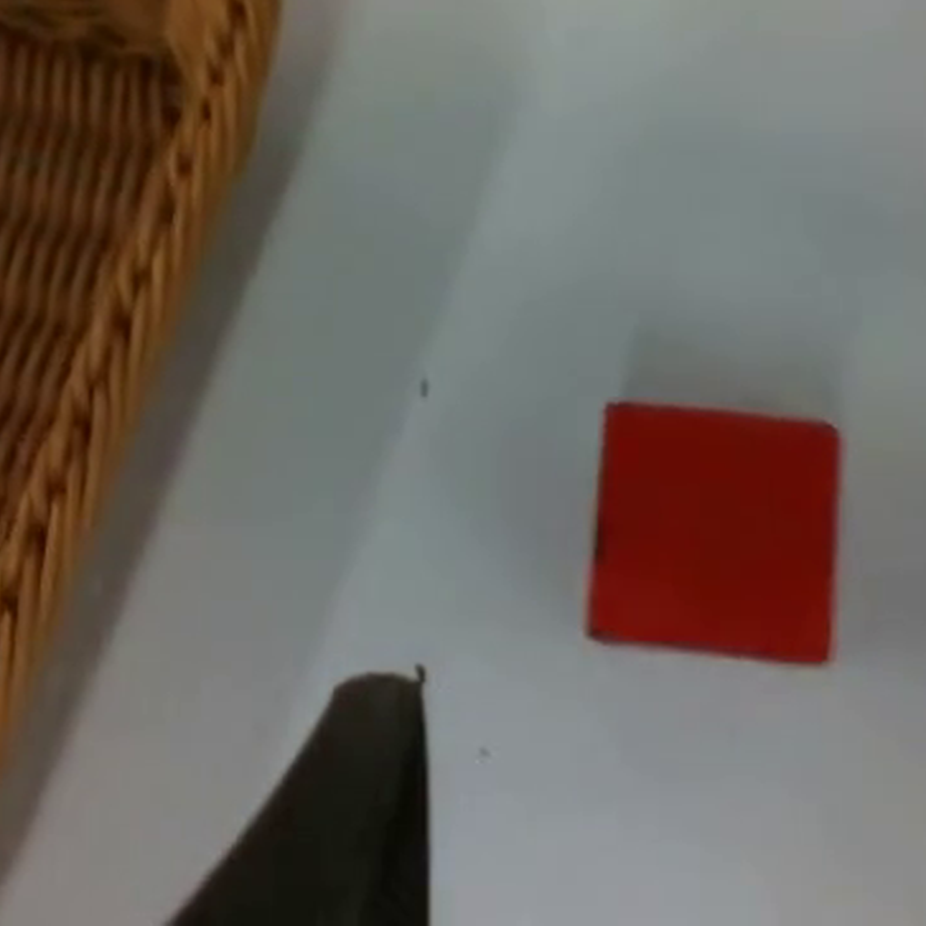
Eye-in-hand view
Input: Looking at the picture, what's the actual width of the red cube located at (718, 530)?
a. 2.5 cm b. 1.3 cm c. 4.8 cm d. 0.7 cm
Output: c
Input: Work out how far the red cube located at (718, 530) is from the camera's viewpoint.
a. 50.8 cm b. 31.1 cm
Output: b
